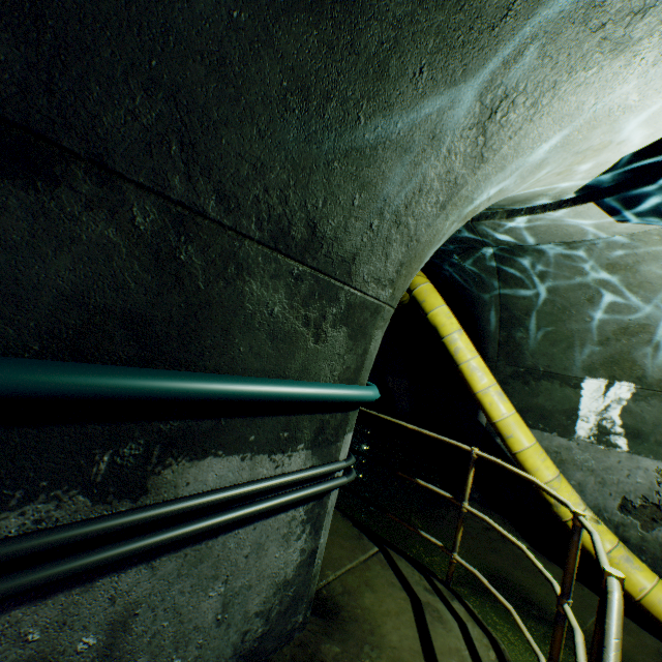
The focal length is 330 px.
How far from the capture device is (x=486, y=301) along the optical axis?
5750mm

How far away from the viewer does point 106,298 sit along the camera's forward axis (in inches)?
40.7

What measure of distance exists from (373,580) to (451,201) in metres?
3.08

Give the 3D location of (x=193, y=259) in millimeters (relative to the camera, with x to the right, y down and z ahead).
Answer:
(-497, -261, 1200)

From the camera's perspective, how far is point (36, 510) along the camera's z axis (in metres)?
1.01

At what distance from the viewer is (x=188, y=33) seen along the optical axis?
0.92 m

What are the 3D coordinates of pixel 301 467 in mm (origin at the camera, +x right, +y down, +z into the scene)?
(-172, 794, 1932)

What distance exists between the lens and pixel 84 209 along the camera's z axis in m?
0.94

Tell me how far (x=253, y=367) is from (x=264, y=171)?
2.72 ft

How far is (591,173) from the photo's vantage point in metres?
2.75

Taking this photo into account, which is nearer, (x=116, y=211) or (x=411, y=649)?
(x=116, y=211)

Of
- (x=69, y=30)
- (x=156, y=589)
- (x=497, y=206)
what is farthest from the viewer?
(x=497, y=206)

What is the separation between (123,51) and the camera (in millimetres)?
858

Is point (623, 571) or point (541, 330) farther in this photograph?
point (541, 330)

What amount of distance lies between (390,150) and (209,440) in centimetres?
154

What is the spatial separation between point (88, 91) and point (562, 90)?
211cm

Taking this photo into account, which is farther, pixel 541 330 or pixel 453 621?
pixel 541 330

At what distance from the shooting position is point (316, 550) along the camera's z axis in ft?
7.15

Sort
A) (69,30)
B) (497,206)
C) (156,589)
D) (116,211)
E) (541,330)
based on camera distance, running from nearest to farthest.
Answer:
1. (69,30)
2. (116,211)
3. (156,589)
4. (497,206)
5. (541,330)

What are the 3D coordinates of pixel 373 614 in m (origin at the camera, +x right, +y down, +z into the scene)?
(0.32, 2.12, 2.48)

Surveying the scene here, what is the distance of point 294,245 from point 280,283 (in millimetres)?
183

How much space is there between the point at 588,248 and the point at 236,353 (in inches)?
184

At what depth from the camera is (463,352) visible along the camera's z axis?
205 inches
